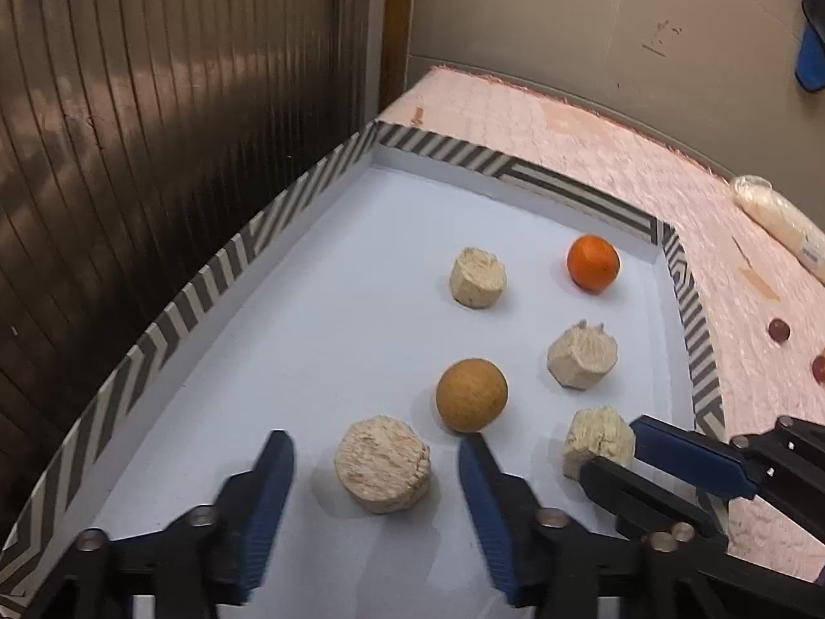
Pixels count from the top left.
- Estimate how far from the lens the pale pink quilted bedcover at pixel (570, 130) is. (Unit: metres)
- roughly 0.388 metres
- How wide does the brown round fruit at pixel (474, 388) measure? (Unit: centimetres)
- roughly 2.7 centimetres
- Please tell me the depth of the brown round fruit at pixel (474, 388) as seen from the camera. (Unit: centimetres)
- roughly 13.2 centimetres
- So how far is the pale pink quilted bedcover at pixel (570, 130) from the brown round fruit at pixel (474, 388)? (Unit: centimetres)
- roughly 43.3 centimetres
